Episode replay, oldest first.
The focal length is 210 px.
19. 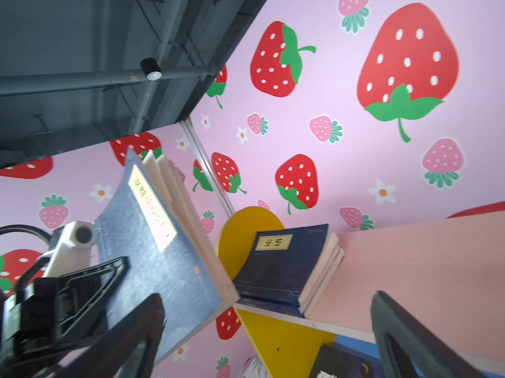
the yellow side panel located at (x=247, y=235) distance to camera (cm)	45.8
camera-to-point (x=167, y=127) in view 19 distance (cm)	93.9
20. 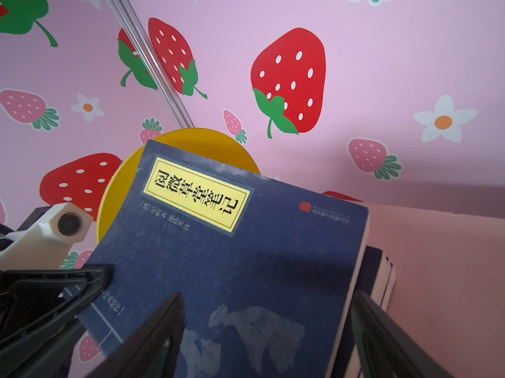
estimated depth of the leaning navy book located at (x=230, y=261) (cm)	13.4
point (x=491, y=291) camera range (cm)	11.3
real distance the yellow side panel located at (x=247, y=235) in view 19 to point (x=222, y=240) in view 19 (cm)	5.6
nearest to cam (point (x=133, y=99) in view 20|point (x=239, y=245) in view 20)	point (x=239, y=245) in view 20
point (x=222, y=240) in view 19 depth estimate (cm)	42.6
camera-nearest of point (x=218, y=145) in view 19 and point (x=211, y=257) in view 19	point (x=211, y=257) in view 19
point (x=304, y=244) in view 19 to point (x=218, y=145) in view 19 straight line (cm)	64.6
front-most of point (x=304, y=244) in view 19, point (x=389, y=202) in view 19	point (x=304, y=244) in view 19
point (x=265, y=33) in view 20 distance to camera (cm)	37.0
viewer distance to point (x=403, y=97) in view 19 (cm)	39.9
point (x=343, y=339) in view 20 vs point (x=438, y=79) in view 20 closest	point (x=343, y=339) in view 20
